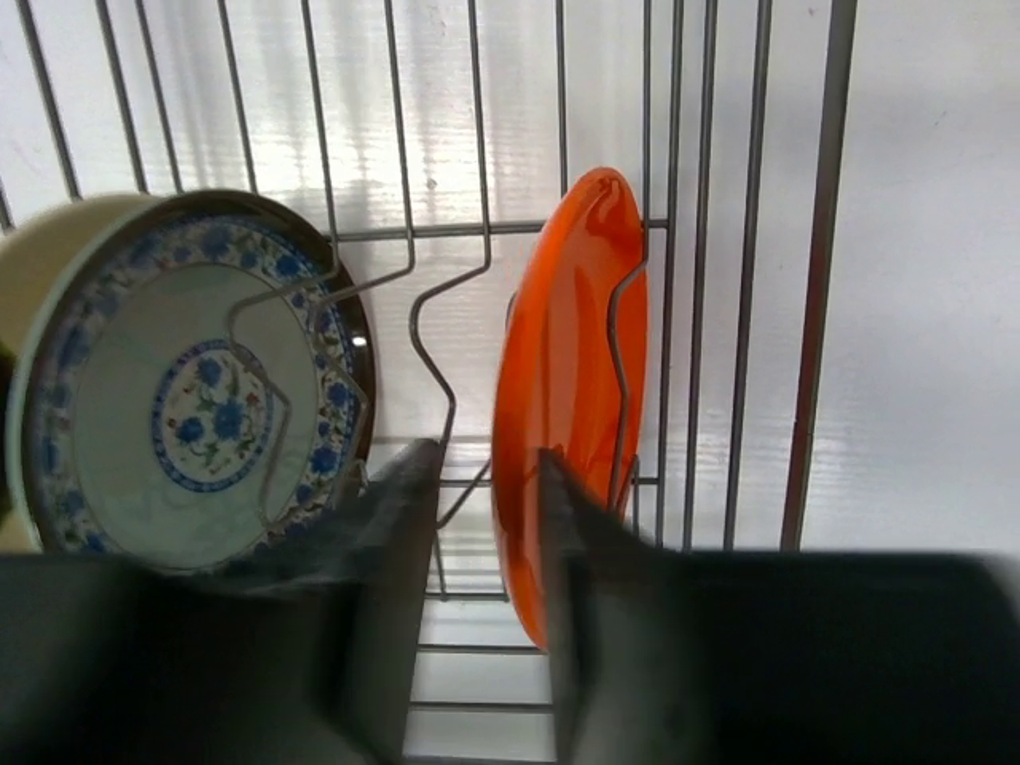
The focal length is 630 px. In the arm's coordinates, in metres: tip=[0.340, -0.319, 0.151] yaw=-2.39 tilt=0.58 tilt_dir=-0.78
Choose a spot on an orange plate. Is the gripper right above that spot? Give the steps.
Orange plate: pixel (574, 319)
Where the gripper would land: (484, 458)
Error right in the picture ≈ 0.023 m
Error up in the picture ≈ 0.025 m
Picture right, in the arm's axes = (cos(yaw), sin(yaw)) = (cos(-2.39), sin(-2.39)) = (-0.731, -0.683)
Picture up, in the arm's axes = (-sin(yaw), cos(yaw)) = (0.683, -0.731)
Move = error right * picture right + error up * picture up = 0.023 * (-0.731, -0.683) + 0.025 * (0.683, -0.731) = (0.000, -0.034) m
Target = tip + move = (0.340, -0.319) + (0.000, -0.034) = (0.340, -0.353) m
Distance to move = sqrt(0.000^2 + (-0.034)^2) = 0.034 m
Lined up (within 0.02 m)? 0.034 >= 0.02, so no
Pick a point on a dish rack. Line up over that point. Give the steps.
Dish rack: pixel (821, 239)
Where the gripper would land: (484, 458)
Error right in the picture ≈ 0.127 m
Error up in the picture ≈ 0.044 m
Picture right, in the arm's axes = (cos(yaw), sin(yaw)) = (cos(-2.39), sin(-2.39)) = (-0.731, -0.683)
Picture up, in the arm's axes = (-sin(yaw), cos(yaw)) = (0.683, -0.731)
Move = error right * picture right + error up * picture up = 0.127 * (-0.731, -0.683) + 0.044 * (0.683, -0.731) = (-0.063, -0.119) m
Target = tip + move = (0.340, -0.319) + (-0.063, -0.119) = (0.277, -0.438) m
Distance to move = sqrt((-0.063)^2 + (-0.119)^2) = 0.135 m
Lined up before moving (within 0.02 m)? 0.135 >= 0.02, so no
